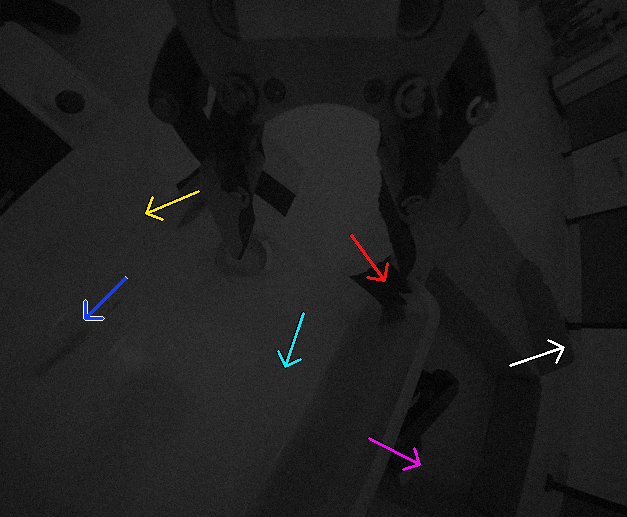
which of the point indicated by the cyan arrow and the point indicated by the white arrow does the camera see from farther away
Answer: point indicated by the white arrow
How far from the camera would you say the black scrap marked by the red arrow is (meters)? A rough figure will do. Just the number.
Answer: 0.20
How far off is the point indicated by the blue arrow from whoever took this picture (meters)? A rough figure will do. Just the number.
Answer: 0.16
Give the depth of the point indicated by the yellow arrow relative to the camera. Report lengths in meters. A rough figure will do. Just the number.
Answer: 0.19
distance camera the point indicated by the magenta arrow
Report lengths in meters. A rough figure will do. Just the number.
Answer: 0.21
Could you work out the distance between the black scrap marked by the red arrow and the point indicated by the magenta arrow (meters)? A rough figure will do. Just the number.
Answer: 0.18
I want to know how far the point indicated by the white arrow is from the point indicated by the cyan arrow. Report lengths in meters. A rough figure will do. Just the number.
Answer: 0.43
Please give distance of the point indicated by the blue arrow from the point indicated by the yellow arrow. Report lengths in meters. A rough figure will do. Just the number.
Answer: 0.09
